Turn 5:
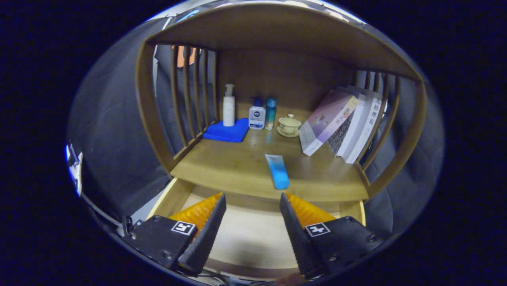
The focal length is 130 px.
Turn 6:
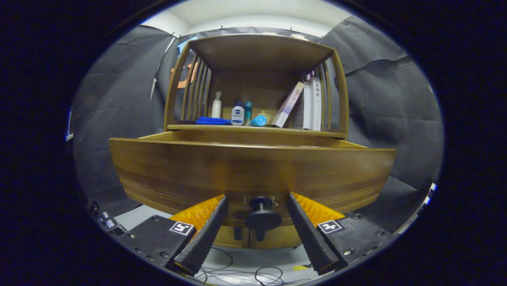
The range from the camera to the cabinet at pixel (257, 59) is 46.1 cm.
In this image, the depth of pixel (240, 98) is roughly 61.5 cm.
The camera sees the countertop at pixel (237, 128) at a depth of 30.9 cm.
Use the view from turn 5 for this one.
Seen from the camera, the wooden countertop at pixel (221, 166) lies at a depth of 30.3 cm.
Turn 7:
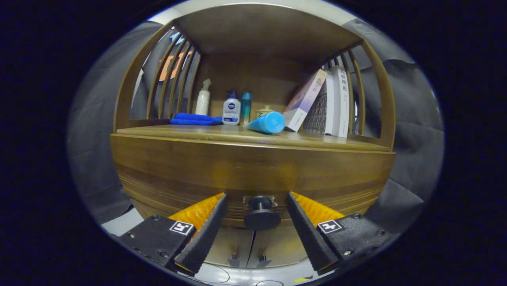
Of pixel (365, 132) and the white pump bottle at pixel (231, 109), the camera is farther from the white pump bottle at pixel (231, 109).
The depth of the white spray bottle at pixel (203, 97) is 39.2 cm.
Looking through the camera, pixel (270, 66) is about 41.9 cm away.
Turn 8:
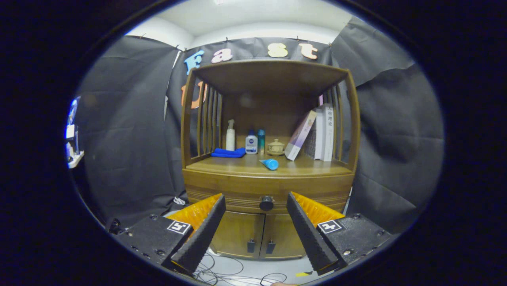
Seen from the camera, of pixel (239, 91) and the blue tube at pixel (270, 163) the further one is pixel (239, 91).
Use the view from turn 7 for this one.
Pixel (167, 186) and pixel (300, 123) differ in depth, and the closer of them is pixel (167, 186).
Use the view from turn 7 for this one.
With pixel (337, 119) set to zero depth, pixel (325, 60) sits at 5.6 cm.
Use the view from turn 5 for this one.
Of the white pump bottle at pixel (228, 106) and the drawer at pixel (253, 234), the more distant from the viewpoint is the white pump bottle.
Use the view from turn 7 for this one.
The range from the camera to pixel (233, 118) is 41.1 cm.
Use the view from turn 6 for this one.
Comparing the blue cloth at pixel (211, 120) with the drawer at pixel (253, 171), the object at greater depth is the blue cloth.
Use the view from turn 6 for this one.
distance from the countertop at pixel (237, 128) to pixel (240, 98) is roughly 38.4 cm
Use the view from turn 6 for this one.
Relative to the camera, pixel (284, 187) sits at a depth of 14.0 cm.
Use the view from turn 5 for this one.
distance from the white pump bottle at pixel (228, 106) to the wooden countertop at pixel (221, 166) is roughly 25.5 cm
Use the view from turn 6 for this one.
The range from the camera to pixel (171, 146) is 12.3 cm.
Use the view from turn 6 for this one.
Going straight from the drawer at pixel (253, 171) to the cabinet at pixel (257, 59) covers 58.1 cm.
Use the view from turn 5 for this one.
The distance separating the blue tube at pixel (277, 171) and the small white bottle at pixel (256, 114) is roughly 25.3 cm.
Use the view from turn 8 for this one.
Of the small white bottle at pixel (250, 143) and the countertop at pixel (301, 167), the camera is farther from the small white bottle.
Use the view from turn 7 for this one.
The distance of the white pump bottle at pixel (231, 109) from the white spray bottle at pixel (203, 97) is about 12.0 cm.
